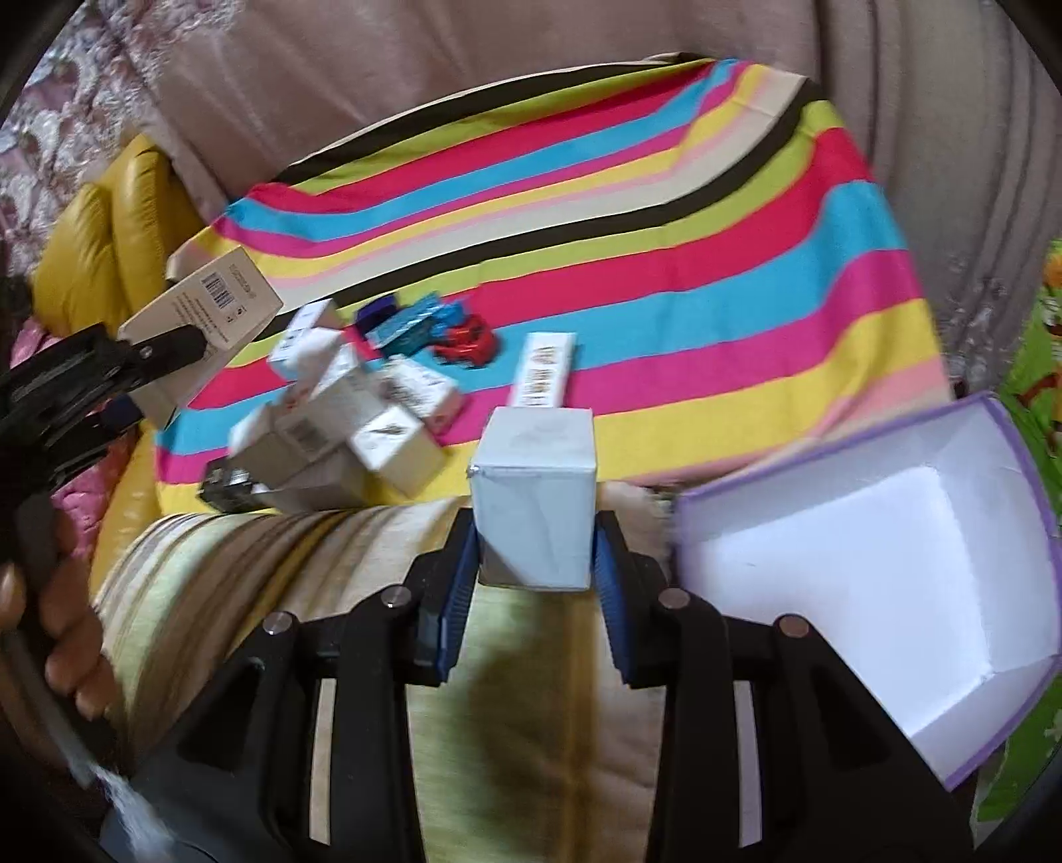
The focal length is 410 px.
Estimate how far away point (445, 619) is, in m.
0.074
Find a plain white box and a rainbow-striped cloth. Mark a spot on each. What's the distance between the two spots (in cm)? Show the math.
Plain white box: pixel (532, 471), depth ≈ 10.4 cm
Rainbow-striped cloth: pixel (698, 220), depth ≈ 34.7 cm
Offset across the image ≈ 26.0 cm
Depth offset = 34.7 - 10.4 = 24.3 cm
Straight-line distance = √(offset across the image² + depth offset²) = √(26.0² + 24.3²) = 35.6 cm
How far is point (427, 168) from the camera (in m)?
0.566
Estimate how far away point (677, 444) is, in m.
0.232
